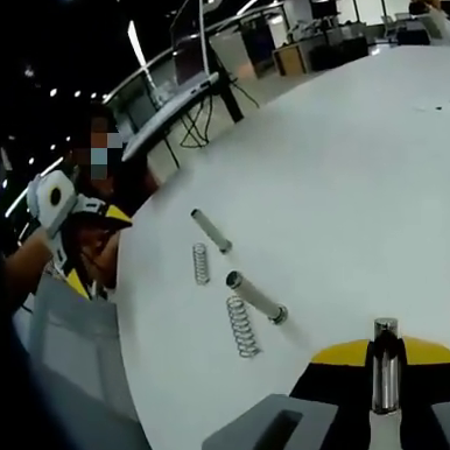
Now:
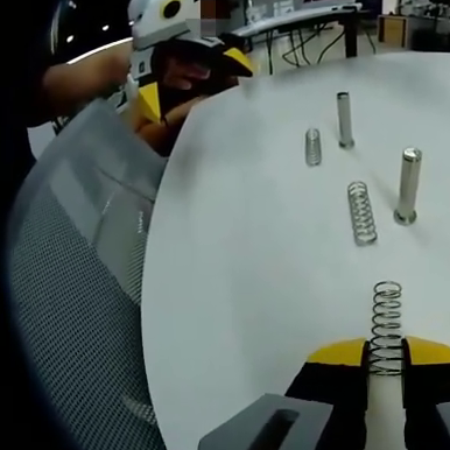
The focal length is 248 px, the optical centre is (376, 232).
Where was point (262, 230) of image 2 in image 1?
[187, 359]
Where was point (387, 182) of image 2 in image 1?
[259, 281]
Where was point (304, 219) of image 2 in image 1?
[209, 342]
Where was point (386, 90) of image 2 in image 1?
[260, 156]
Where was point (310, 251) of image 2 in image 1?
[219, 370]
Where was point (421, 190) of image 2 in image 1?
[287, 278]
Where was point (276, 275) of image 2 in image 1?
[206, 396]
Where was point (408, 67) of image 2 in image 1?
[285, 112]
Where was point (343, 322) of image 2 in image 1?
hidden
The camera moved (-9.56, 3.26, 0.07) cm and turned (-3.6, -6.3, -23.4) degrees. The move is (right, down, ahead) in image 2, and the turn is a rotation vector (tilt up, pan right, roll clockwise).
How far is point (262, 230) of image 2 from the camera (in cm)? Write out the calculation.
Same point in image 1: (187, 359)
Lens distortion: too large to triangulate
Estimated depth ≈ 17.4 cm
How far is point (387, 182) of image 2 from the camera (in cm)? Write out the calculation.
Same point in image 1: (259, 281)
Lens distortion: too large to triangulate
Estimated depth ≈ 20.6 cm
